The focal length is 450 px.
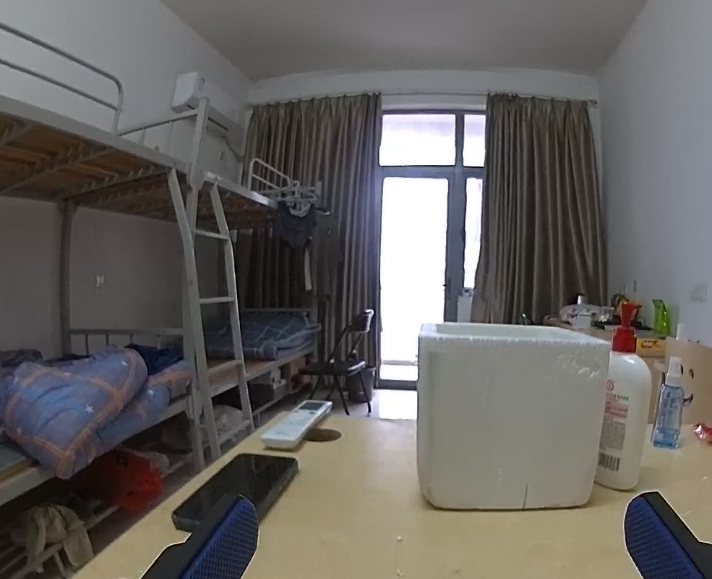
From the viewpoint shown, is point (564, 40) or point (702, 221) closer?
point (702, 221)

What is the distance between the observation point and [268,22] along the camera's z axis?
126.76 inches

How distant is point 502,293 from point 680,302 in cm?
168.9

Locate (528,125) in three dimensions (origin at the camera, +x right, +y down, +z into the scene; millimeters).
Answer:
(1457, -1527, 3612)

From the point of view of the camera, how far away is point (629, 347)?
38.7 centimetres

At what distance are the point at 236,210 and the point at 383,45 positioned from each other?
200.7cm

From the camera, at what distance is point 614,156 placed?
3155mm

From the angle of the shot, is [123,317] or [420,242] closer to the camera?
[123,317]

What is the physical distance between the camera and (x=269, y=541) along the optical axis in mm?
320

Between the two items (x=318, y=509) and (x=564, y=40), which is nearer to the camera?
(x=318, y=509)

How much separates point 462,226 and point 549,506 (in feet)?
12.205

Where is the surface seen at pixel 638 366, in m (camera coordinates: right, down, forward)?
(0.277, 0.069, 0.372)

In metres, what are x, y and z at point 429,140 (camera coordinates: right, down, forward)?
(0.633, -1.425, 4.017)

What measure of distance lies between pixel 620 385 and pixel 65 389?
4.627 feet

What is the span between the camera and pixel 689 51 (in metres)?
1.736

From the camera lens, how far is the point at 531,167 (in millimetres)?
3605

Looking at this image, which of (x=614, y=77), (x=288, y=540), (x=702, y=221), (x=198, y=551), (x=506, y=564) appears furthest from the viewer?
(x=614, y=77)

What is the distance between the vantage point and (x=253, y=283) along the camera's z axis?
415.4 cm

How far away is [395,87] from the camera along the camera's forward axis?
3.936 meters

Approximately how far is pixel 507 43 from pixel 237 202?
2595 mm

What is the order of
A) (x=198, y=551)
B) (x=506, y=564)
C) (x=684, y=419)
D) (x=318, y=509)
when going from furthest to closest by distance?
(x=684, y=419) > (x=318, y=509) > (x=506, y=564) > (x=198, y=551)

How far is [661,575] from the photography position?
0.066 meters

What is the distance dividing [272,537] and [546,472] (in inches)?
9.85
